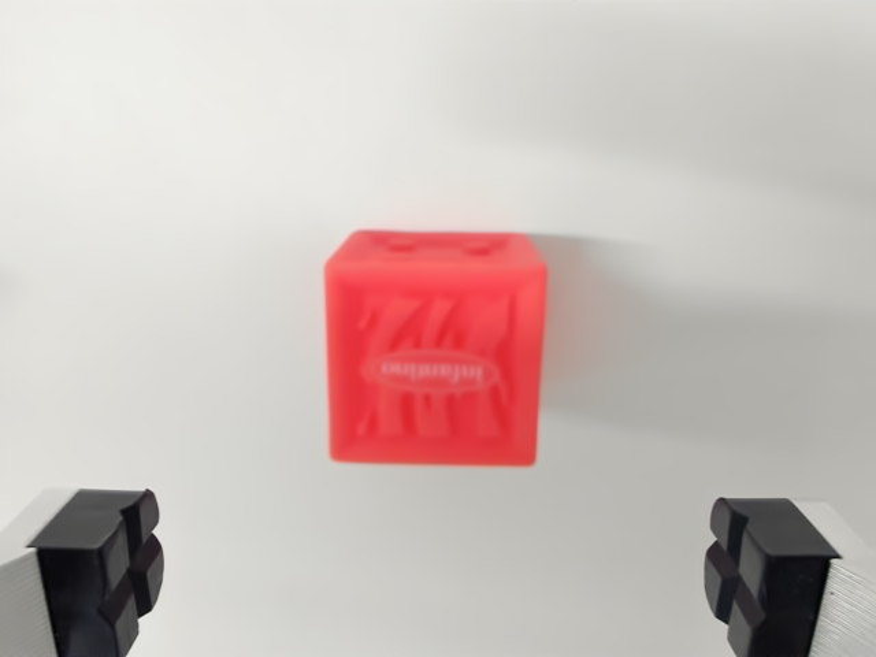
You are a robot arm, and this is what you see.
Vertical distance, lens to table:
0.215 metres
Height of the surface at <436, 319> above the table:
0.051 metres
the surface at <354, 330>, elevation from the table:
0.052 metres
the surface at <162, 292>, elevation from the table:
0.000 metres
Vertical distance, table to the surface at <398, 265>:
0.050 metres
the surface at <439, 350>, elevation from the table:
0.052 metres
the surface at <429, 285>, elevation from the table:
0.051 metres
